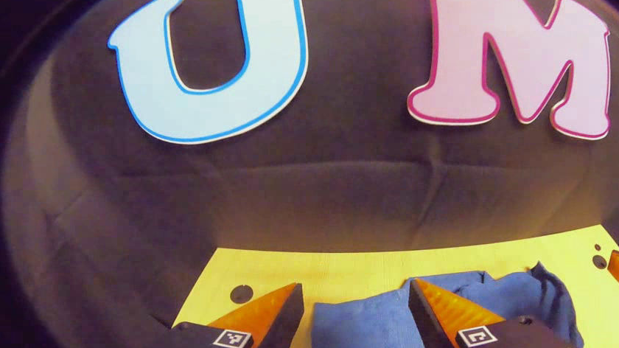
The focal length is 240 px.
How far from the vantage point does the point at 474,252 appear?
381 mm

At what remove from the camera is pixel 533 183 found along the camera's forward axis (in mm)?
262

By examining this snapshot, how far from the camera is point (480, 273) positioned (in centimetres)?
32.8

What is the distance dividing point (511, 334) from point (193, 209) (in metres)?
0.48

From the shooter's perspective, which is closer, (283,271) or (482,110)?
(482,110)

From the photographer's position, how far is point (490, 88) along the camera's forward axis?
200 millimetres

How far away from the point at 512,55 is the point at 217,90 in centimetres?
35.3

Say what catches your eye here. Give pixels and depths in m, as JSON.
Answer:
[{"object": "table", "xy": [361, 265], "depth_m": 0.435}]

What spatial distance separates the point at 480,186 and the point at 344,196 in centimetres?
21.7

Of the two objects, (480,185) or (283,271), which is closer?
(480,185)

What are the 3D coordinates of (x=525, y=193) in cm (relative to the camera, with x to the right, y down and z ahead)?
(37.1, 2.4, 28.1)

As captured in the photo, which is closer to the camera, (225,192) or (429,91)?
(429,91)

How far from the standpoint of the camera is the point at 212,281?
1.591 ft

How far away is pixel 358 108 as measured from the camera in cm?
25.8

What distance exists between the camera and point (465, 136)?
252mm

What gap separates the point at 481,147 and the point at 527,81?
0.419 feet

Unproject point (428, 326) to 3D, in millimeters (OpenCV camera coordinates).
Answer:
(53, 80, 77)

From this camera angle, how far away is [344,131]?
27.8 centimetres
